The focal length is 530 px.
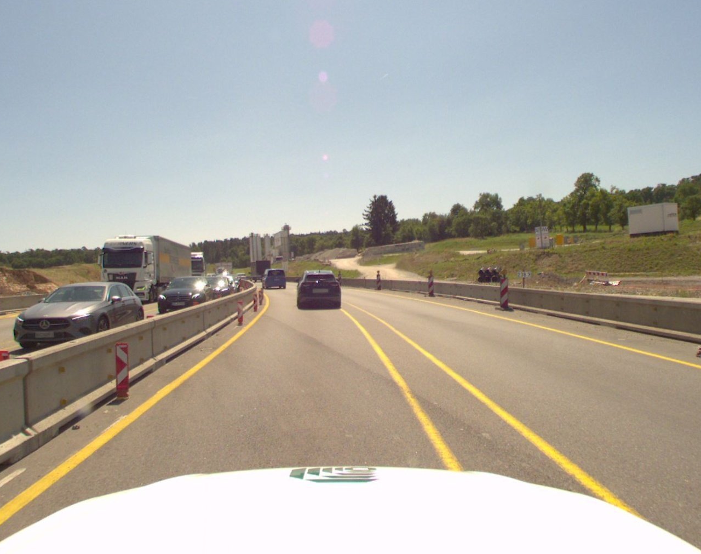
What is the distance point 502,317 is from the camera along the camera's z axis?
16823 mm

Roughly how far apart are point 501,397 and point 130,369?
4.54m

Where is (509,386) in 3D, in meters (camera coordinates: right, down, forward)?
(2.00, 1.36, 6.91)

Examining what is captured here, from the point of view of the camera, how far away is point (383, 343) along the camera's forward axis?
11214 mm

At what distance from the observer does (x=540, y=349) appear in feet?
33.1

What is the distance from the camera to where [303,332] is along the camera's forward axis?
44.0ft

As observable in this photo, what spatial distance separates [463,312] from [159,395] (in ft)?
46.1

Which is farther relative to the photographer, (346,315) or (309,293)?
(309,293)

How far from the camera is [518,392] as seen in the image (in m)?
6.75

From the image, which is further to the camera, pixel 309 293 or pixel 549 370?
pixel 309 293

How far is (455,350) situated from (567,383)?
3125 millimetres

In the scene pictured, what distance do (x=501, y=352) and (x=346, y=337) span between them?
373 cm

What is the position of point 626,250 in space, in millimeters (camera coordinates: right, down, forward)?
(27022, -2594, 53748)

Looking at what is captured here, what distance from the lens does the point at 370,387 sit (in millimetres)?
7009

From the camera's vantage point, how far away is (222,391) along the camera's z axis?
6.87 meters

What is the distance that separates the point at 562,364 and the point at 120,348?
651cm

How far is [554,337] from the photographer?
11.6 m

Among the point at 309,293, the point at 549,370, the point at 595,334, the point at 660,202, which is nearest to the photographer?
the point at 549,370

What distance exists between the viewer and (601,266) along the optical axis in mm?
53420

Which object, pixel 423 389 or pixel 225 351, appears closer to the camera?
pixel 423 389

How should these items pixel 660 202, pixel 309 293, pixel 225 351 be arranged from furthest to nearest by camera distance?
pixel 660 202, pixel 309 293, pixel 225 351

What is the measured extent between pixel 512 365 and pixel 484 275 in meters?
50.5

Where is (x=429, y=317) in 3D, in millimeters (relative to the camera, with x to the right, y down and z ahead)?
(2480, 1254, 17250)
